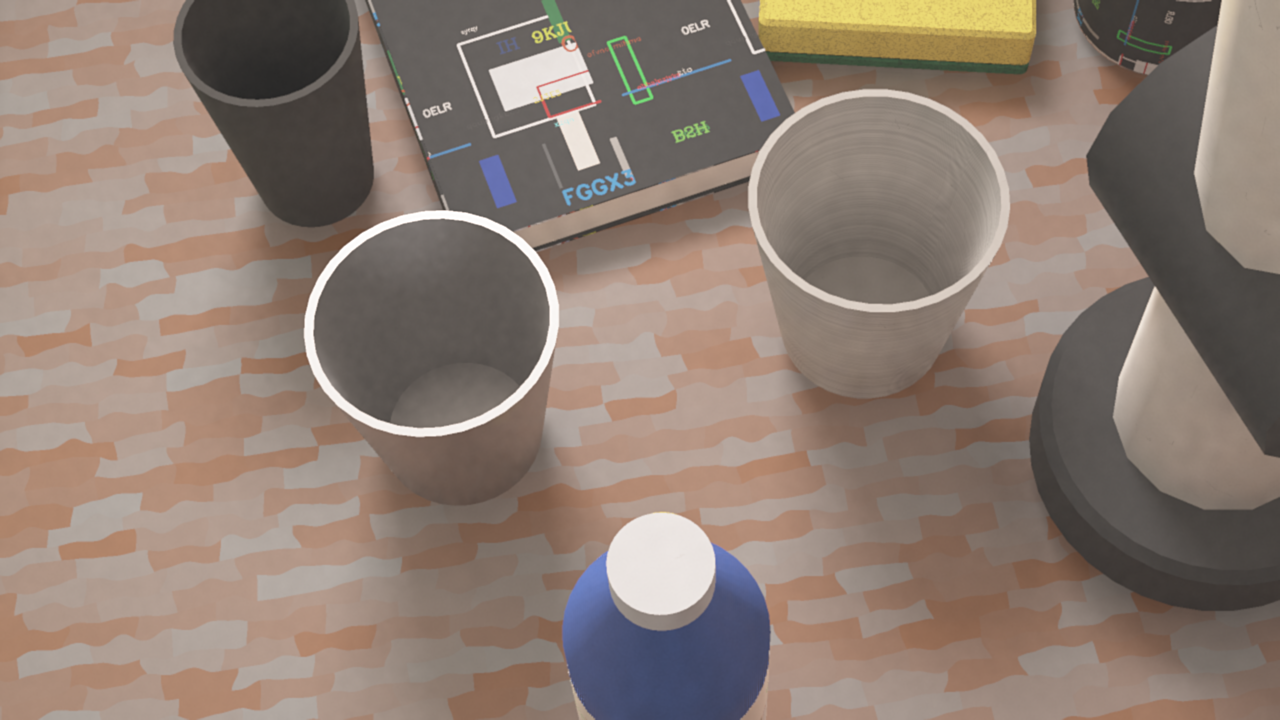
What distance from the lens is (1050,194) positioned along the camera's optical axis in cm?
81.4

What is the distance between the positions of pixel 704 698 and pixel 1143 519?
0.686ft

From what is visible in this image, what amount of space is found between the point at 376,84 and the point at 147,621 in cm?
24.9

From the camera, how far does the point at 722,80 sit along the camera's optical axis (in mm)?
819

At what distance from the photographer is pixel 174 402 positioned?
78.7 cm

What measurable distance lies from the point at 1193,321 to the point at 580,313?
0.275 meters

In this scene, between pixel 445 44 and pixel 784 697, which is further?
pixel 445 44

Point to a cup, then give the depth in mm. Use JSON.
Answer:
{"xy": [439, 350], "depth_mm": 776}

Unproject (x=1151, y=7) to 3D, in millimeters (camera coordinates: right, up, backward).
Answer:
(203, 140, -796)

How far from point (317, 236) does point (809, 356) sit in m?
0.212

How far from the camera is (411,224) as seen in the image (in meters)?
0.714

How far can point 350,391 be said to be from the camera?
727 mm

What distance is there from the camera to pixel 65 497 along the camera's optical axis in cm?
77.0

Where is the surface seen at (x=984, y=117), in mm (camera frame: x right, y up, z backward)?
(143, 101, -832)

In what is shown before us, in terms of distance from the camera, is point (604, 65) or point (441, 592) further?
point (604, 65)

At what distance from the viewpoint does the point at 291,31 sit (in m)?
0.787

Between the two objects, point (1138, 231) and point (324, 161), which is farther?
point (324, 161)

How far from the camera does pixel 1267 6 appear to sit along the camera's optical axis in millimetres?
466
